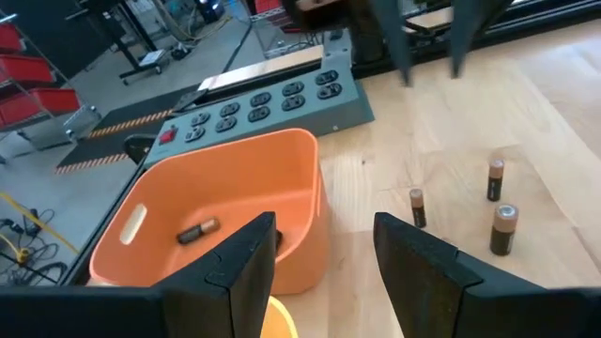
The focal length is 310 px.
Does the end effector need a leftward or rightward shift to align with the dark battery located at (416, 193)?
Right.
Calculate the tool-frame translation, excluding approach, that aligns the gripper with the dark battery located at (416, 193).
Right by 8.0 centimetres; down by 4.3 centimetres.
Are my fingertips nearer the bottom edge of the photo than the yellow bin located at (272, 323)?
No.
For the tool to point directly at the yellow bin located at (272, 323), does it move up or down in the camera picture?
Down.
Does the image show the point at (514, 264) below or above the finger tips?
Below.
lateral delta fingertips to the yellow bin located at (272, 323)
Left by 2.9 centimetres.
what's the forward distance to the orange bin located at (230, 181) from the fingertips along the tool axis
22.4 centimetres.
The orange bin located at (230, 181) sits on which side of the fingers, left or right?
Left.
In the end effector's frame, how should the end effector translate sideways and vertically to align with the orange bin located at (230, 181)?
Left by 9.3 centimetres; down by 7.3 centimetres.
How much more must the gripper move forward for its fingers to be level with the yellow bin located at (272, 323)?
4.8 centimetres.
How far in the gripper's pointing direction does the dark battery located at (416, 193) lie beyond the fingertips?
12.5 centimetres.
